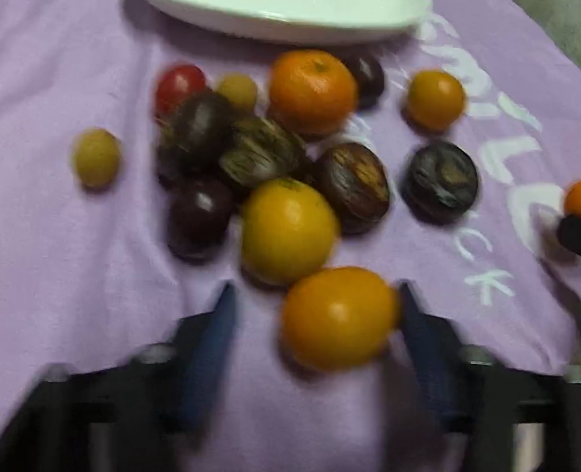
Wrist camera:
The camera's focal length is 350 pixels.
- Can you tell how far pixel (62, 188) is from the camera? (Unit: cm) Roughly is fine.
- The depth is 14 cm.
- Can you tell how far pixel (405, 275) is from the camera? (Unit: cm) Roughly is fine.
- The depth is 14 cm.
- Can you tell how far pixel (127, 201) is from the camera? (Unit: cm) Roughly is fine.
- The depth is 14 cm.
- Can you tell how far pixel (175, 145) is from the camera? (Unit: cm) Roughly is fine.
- The depth is 12 cm.
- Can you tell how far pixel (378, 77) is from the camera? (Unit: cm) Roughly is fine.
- The depth is 18 cm.
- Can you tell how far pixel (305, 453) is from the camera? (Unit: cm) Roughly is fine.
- The depth is 10 cm.
